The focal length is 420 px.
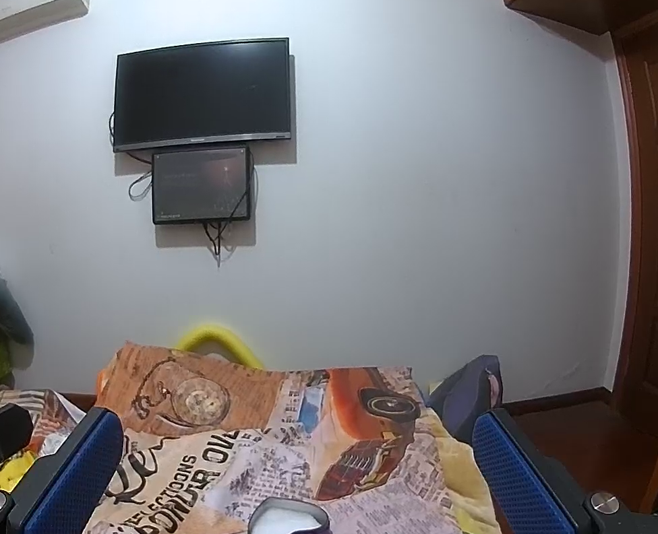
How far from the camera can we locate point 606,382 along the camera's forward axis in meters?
1.905

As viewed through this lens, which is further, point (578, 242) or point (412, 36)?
point (578, 242)

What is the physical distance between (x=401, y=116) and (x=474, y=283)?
30.68 inches

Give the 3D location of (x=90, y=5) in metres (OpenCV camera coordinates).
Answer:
(-1.081, -1.273, 1.442)

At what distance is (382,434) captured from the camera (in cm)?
78.9

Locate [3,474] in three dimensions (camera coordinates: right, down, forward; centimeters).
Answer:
(-61.6, 38.8, 53.7)

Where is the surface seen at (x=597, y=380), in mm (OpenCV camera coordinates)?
(1521, 593, 1919)

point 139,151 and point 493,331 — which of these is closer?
point 139,151

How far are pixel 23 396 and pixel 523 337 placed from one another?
206.4 cm

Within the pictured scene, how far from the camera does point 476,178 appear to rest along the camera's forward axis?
5.616 ft

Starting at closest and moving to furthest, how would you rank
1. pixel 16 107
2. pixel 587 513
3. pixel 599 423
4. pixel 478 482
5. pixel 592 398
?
pixel 587 513
pixel 478 482
pixel 16 107
pixel 599 423
pixel 592 398

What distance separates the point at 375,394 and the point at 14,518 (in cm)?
93.9

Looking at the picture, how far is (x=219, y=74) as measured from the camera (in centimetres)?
149.4

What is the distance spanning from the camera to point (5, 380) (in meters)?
1.475

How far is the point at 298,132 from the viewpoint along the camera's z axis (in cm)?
161.8

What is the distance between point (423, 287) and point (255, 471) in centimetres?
130.2

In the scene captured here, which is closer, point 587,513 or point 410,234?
point 587,513

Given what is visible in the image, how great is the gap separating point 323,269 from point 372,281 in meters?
0.209

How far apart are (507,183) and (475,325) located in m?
0.654

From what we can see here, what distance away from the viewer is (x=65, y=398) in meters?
1.038

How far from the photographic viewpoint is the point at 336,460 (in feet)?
2.019

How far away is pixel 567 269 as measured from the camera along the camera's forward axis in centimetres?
181.2

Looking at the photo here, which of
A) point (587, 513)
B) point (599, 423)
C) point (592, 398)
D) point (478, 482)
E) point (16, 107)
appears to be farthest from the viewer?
point (592, 398)
